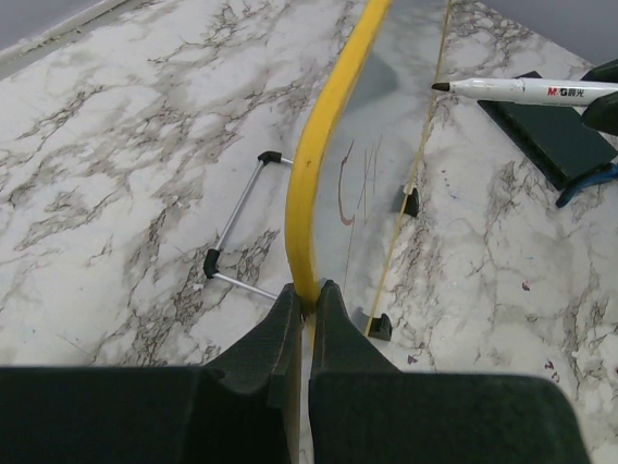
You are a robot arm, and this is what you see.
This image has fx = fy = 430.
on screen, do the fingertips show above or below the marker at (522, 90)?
Below
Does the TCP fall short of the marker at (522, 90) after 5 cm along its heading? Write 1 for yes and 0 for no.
1
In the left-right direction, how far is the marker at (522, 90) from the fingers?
Right by 8.2 cm
